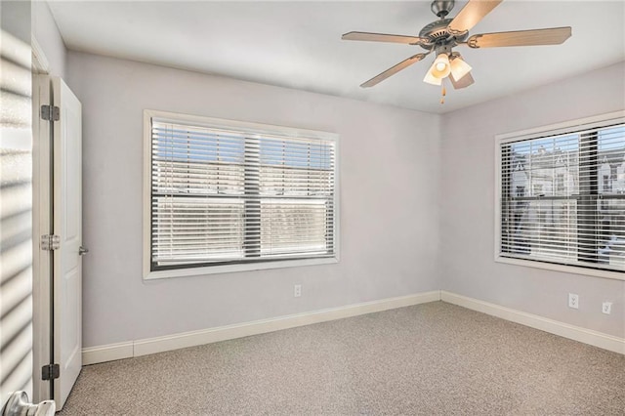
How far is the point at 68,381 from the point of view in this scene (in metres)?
2.31

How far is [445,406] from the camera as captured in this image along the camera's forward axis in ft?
7.16

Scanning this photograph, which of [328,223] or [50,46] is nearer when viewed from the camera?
[50,46]

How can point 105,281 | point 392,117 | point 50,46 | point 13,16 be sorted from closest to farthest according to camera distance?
point 13,16
point 50,46
point 105,281
point 392,117

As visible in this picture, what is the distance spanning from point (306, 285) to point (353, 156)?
155cm

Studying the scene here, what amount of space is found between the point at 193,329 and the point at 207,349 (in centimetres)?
22

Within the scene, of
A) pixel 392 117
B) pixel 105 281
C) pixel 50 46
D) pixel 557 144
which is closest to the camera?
pixel 50 46

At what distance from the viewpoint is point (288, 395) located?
7.63 feet

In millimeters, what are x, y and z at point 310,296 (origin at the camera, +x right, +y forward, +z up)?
(-26, 3748, -954)

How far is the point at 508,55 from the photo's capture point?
286cm

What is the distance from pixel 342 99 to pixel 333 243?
1.64 meters

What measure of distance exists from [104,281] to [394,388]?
94.3 inches

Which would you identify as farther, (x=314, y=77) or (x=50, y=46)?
(x=314, y=77)

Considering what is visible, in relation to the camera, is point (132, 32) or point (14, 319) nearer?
point (14, 319)

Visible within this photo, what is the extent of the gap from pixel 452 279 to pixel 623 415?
243 centimetres

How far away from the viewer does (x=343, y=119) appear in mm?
3959

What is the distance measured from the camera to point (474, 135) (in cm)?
427

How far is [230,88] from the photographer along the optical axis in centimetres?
334

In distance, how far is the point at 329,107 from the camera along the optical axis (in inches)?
153

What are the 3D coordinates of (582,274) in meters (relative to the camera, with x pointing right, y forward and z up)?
(2.54, 3.26, -0.63)

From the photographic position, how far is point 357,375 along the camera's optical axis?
2.58 m

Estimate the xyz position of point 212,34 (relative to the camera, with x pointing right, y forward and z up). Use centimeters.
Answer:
(-73, 252, 126)

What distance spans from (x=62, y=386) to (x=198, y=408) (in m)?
0.87
